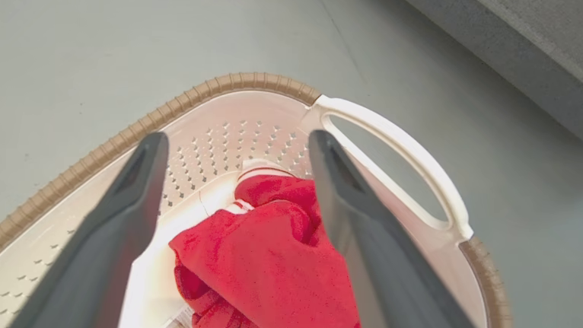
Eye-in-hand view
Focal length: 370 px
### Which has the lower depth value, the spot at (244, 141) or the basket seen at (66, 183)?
The basket seen at (66, 183)

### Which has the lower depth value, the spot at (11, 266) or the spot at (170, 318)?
The spot at (11, 266)

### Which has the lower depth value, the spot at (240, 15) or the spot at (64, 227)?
The spot at (64, 227)

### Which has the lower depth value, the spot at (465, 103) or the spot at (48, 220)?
The spot at (48, 220)

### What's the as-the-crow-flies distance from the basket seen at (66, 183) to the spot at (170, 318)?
0.166 m

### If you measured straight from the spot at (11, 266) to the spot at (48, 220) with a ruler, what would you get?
0.039 m

